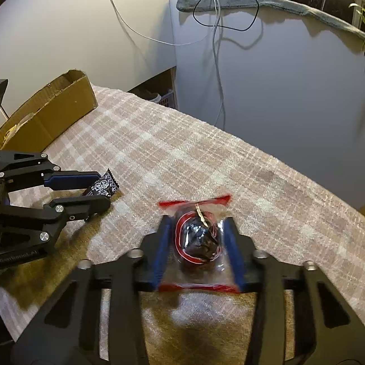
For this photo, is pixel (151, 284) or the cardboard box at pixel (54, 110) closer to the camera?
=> Pixel (151, 284)
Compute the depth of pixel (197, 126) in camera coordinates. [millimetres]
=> 191 mm
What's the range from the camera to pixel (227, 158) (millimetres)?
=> 161 mm
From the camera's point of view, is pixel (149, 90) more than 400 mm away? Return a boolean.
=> True
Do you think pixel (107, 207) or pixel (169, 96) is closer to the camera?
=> Pixel (107, 207)
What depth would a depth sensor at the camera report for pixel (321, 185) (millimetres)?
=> 500 mm
